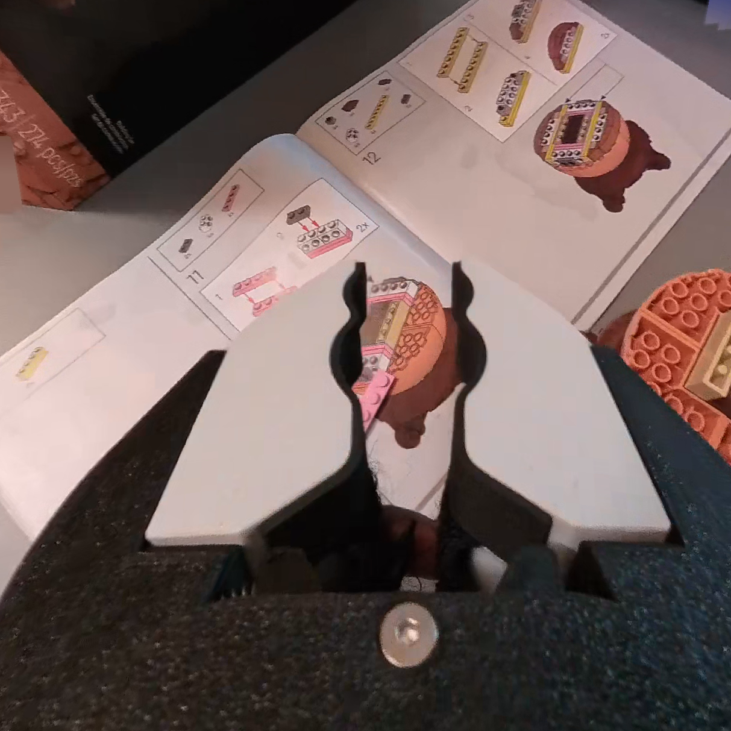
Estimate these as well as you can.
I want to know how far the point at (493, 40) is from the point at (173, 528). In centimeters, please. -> Looks like 30.1 cm.
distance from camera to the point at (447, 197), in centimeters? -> Somewhere near 23.4 cm.
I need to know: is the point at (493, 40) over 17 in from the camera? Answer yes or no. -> No
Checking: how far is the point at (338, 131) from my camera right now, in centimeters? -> The point at (338, 131) sits about 24.1 cm away.
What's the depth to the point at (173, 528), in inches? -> Close to 2.8 in.
